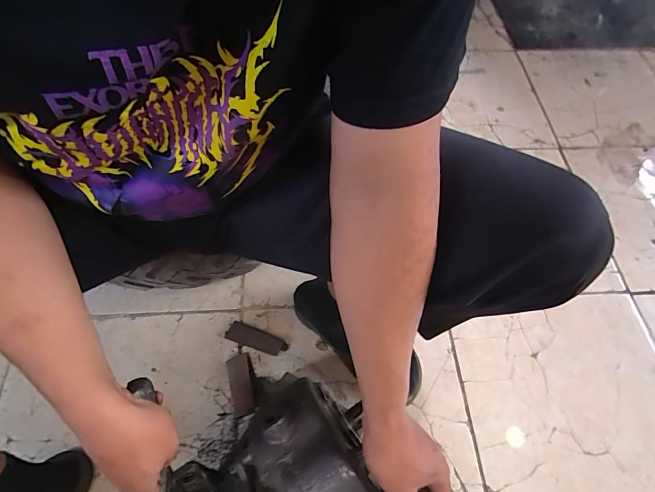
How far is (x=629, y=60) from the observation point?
41.34 inches

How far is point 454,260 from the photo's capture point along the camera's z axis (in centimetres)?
34.1

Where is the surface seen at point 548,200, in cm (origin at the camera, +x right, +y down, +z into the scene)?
(19.5, -4.0, 33.2)

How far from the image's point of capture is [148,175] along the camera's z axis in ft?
1.050

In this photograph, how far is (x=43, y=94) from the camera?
0.681 ft

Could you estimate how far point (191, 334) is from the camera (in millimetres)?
705

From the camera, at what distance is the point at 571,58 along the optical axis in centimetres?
104.7

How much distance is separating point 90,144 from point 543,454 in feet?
2.525

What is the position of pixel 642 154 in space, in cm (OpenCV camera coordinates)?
(76.3, -22.3, 91.5)

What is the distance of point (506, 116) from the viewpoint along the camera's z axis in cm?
95.4

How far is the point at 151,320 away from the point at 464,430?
599 mm

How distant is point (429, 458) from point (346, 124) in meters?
0.350

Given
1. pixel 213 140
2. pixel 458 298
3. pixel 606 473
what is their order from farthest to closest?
pixel 606 473, pixel 458 298, pixel 213 140

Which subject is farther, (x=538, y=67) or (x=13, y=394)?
(x=538, y=67)

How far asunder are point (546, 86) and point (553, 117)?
119 mm

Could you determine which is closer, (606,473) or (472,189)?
(472,189)

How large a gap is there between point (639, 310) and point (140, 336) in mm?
989

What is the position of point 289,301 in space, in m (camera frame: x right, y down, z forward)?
(-0.073, 0.107, 0.726)

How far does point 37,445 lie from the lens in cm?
60.2

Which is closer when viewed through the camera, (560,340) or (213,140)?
(213,140)

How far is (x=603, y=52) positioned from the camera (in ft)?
3.501

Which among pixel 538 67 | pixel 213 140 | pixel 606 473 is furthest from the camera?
pixel 538 67

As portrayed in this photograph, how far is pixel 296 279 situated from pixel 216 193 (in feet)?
1.318
